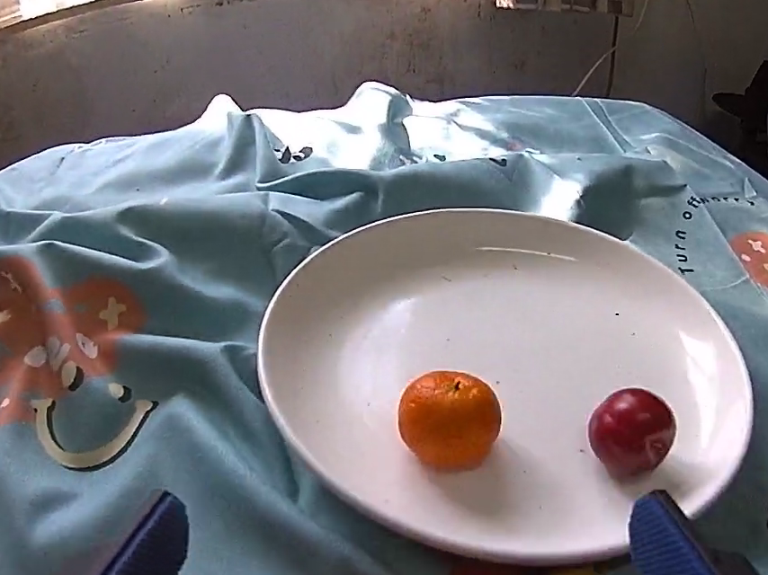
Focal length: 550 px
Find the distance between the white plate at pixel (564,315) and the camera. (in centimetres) Estimated at 33.0 cm.
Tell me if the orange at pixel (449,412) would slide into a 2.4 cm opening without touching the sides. No.
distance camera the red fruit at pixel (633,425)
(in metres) 0.226 m from the camera.
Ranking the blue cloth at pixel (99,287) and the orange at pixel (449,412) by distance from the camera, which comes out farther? The blue cloth is the more distant one.
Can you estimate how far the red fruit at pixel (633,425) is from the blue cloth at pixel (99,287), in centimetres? ~30.5 cm
